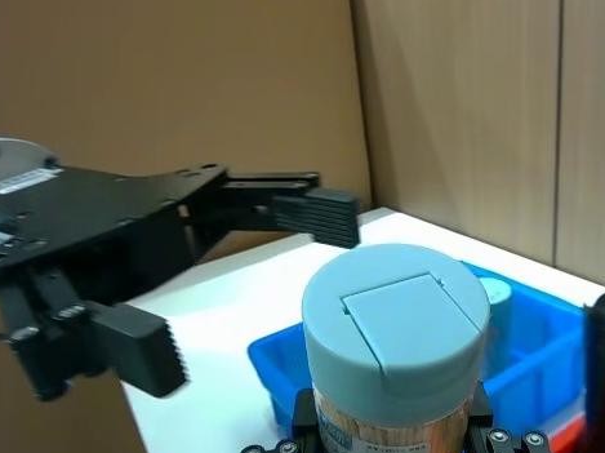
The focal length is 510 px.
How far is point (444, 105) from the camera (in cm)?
72.3
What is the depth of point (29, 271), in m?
0.140
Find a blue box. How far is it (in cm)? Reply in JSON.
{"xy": [542, 380], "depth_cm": 38.3}
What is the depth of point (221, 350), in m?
0.548
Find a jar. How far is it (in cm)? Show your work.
Position in the image: (396, 314)
Endpoints: (313, 382), (478, 370)
Size in the image = sqrt((478 - 313)^2 + (382 - 370)^2) = 165 px
True size: about 4.1 cm
Depth = focal length * true size / size in the image = 510 * 4.1 / 165 = 12.7 cm
